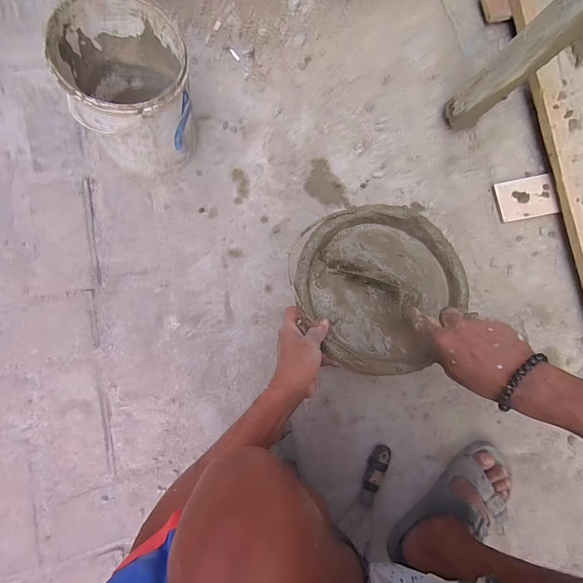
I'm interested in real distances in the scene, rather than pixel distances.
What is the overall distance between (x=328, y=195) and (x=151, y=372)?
1.585 feet

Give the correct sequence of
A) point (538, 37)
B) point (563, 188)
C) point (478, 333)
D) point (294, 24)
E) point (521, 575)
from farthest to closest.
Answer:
point (294, 24) → point (563, 188) → point (538, 37) → point (521, 575) → point (478, 333)

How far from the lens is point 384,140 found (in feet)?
2.082

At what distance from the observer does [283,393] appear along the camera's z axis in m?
0.356

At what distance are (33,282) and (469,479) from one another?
81.6cm

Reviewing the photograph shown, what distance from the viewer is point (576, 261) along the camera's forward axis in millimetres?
535

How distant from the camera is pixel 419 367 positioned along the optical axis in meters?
0.427

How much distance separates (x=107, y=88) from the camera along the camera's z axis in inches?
20.99

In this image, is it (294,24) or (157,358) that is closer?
(157,358)

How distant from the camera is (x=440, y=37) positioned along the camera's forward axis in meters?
0.613

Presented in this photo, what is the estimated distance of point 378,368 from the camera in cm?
42.3

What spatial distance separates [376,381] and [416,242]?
262 mm

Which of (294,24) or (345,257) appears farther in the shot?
(294,24)

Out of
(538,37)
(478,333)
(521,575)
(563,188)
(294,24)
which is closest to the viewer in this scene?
(478,333)

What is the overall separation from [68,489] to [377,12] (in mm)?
1040

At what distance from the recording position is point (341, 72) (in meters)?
0.642

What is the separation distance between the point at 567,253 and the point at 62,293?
884 mm

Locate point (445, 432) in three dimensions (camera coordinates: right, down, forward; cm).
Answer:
(28.5, 26.3, 56.0)

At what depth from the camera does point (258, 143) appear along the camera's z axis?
63.2 cm

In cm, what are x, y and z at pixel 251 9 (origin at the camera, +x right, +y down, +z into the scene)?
(-8.4, -57.1, 62.5)

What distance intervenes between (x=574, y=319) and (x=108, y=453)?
32.81 inches

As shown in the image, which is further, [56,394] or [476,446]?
[476,446]

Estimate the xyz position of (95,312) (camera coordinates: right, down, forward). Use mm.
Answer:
(-340, 37, 513)
